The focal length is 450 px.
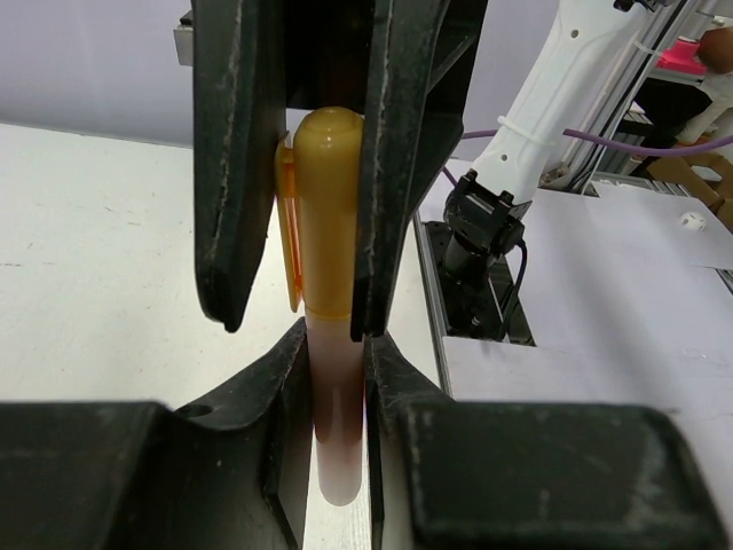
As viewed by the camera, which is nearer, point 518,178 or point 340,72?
point 340,72

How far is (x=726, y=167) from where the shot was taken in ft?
7.811

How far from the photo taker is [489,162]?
470 mm

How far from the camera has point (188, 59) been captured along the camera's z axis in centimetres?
12.1

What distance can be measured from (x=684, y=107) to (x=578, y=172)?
1041mm

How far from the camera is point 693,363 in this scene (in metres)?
0.571

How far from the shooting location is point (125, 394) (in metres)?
0.406

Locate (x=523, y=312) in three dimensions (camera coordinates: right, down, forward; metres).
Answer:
(0.214, 0.043, 0.579)

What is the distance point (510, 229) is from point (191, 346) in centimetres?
35.9

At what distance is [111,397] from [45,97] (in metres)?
0.542

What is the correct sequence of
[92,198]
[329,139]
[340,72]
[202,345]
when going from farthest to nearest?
[92,198], [202,345], [340,72], [329,139]

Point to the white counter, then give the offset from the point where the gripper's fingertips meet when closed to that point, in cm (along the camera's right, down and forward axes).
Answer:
(92,229), offset (-31.6, -7.6, 38.9)

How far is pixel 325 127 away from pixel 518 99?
1.363 feet

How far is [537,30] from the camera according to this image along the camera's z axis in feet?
2.146

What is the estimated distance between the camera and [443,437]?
0.033 m

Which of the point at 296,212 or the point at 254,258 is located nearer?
the point at 254,258

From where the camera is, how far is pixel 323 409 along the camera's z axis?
10.9 cm

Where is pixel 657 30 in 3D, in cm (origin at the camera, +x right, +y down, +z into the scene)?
(42.4, -35.2, 62.9)

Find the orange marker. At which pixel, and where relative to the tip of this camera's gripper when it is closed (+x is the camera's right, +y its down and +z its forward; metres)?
[329,206], offset (0.000, -0.031, -0.061)
